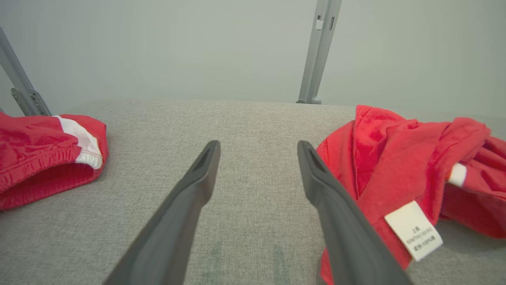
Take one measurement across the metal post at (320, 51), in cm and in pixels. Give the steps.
Physical size ≈ 6.8 cm
Edges: (308, 49), (328, 53)
Size in pixels = √((328 - 308)² + (53 - 49)²) = 20 px
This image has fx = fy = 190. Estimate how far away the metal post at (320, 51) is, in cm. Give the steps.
Depth = focal length · physical size / size in pixels = 190 · 6.8 / 20 = 64.6 cm
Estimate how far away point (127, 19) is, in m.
0.551
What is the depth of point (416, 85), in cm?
67.3
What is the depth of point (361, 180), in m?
0.187
